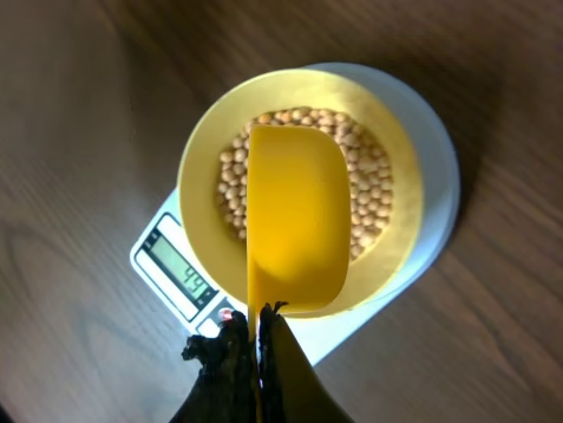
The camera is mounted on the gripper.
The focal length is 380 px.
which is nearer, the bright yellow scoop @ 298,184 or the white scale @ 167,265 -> The bright yellow scoop
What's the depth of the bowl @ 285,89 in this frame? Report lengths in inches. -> 7.5 inches
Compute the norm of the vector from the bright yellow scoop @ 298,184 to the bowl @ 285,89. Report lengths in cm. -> 9.4 centimetres
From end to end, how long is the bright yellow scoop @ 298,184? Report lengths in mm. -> 57 millimetres
